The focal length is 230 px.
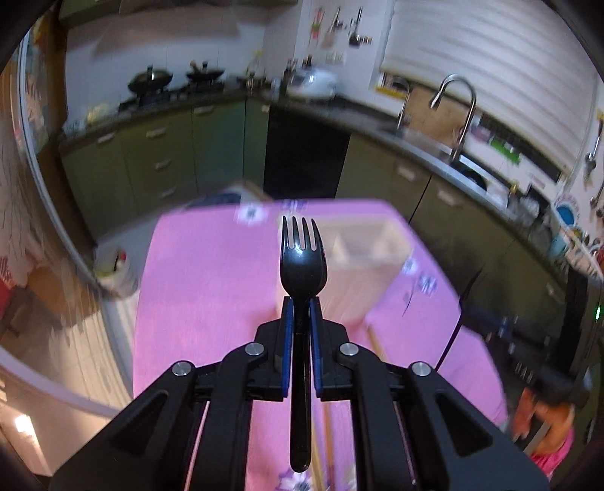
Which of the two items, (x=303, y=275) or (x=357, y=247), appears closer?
(x=303, y=275)

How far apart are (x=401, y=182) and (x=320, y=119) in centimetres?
49.4

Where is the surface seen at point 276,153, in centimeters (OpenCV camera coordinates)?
(-14.7, -59.1, 137.6)

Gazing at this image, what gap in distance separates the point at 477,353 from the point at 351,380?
424 mm

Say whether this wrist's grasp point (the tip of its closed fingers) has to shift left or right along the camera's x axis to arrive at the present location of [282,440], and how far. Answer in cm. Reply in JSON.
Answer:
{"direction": "left", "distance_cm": 2.1}

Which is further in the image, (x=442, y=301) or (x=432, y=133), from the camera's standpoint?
(x=432, y=133)

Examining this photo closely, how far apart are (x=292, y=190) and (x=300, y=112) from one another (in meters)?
0.49

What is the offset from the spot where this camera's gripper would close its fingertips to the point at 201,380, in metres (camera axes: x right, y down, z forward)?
(-0.034, 0.012, -0.064)

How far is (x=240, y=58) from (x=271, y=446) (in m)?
2.35

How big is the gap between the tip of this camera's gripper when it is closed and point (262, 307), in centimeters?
22.5

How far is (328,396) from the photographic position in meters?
0.07

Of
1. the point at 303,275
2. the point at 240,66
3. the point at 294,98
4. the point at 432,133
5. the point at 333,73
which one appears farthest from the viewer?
the point at 240,66

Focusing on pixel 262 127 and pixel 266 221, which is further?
pixel 262 127

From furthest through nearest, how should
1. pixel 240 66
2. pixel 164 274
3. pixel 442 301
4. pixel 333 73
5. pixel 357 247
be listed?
pixel 240 66
pixel 333 73
pixel 442 301
pixel 164 274
pixel 357 247

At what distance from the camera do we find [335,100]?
1401mm

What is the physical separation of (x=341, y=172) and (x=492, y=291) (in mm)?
878

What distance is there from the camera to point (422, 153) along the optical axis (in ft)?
2.60

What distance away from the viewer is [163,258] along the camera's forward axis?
0.37m

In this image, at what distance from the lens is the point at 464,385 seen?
10.43 inches

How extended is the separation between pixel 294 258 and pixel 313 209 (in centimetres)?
41.3

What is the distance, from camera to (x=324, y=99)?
126.1 cm

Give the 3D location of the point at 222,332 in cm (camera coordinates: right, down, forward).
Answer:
(-11.0, 12.0, 30.1)

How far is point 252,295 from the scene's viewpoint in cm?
35.3

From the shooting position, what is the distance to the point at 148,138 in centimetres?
105.7

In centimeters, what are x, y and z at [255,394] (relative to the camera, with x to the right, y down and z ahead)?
(-1.5, 5.0, 6.7)

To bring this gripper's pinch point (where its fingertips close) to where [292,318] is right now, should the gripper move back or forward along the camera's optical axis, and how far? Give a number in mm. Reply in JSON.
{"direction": "back", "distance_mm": 27}

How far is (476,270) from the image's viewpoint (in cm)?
72.6
